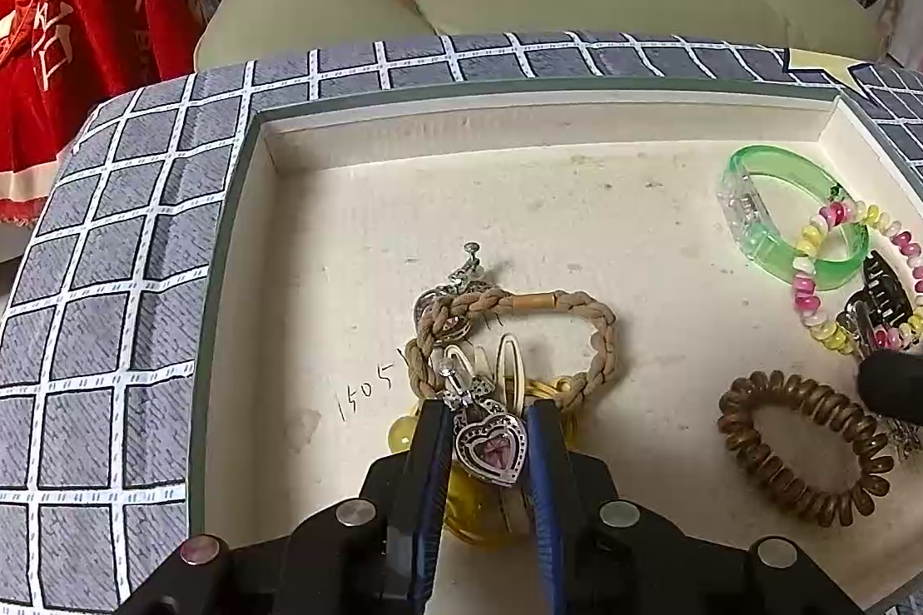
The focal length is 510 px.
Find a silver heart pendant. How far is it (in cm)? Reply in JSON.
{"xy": [492, 444], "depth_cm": 12.7}
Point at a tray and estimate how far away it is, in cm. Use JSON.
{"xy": [353, 208], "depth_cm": 19.4}
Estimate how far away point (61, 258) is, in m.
0.174
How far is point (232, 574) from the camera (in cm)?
6.3
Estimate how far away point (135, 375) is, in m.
0.149
